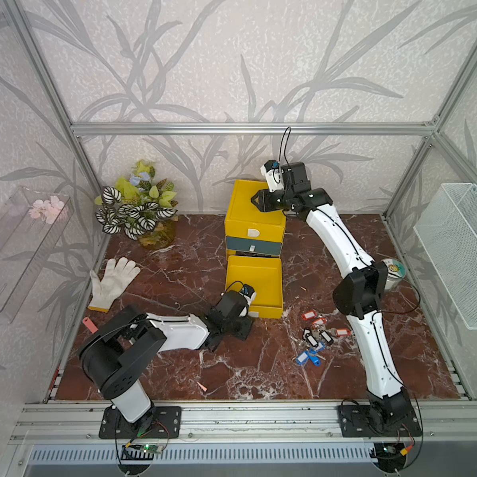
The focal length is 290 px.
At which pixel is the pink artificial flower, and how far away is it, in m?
(49, 209), 0.783 m
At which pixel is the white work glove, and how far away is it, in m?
(119, 274), 1.034 m
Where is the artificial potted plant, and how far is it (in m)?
(141, 206), 0.881 m
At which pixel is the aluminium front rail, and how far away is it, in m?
(442, 422), 0.764 m
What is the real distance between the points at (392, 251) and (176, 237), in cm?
83.6
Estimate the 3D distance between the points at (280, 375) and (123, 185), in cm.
76.7
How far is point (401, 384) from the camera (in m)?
0.66
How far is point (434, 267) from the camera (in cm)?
82.1
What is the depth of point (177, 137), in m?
1.01
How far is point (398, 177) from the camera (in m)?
1.14
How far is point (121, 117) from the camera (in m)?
0.95
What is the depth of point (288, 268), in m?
1.05
